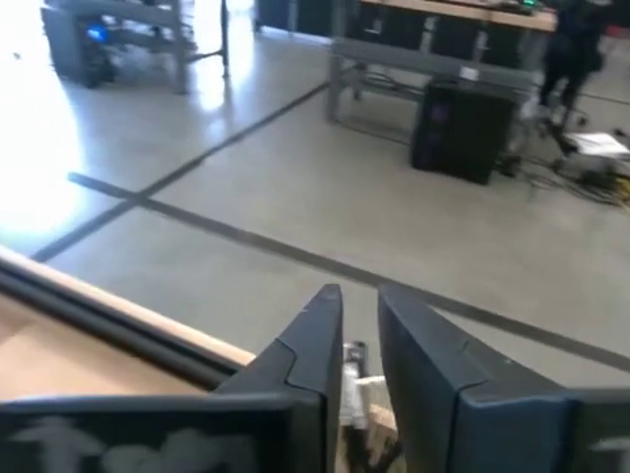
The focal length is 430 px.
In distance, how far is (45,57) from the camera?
343.4 cm

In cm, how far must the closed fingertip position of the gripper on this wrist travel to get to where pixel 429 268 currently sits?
171.8

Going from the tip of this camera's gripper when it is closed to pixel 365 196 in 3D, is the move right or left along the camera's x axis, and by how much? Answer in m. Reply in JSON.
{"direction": "right", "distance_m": 0.244}

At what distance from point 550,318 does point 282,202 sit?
4.081 ft

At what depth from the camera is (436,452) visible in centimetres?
7.0

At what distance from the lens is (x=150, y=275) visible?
1.595 meters

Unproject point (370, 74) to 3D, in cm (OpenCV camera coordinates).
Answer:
(39.2, -113.7, 296.9)

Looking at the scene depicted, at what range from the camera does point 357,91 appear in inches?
128.23

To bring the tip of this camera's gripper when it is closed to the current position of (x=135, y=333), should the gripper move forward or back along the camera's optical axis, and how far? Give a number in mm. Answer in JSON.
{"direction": "forward", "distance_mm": 211}

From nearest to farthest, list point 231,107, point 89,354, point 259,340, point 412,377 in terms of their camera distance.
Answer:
1. point 412,377
2. point 89,354
3. point 259,340
4. point 231,107

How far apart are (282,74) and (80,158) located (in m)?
1.977

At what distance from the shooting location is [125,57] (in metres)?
3.360

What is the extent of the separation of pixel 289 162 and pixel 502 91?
1207 millimetres

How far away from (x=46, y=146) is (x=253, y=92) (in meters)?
1.490

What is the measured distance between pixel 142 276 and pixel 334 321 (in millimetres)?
1645

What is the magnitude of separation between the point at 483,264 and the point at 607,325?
496mm

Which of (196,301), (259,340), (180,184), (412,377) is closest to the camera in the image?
(412,377)

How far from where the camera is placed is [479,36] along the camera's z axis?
2433 mm

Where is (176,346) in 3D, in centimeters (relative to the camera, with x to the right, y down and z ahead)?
(-10.0, 7.9, 31.1)

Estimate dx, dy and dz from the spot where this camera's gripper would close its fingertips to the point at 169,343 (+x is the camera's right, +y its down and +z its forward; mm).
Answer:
(-119, 60, 204)

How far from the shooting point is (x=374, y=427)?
0.190 meters

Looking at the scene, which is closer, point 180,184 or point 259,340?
point 259,340

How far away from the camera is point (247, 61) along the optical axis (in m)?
3.897

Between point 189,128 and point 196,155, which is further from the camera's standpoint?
point 189,128

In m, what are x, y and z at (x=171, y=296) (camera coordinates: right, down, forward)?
(-0.508, 0.211, 1.525)

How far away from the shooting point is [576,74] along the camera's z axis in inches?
105.26

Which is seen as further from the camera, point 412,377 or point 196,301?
point 196,301
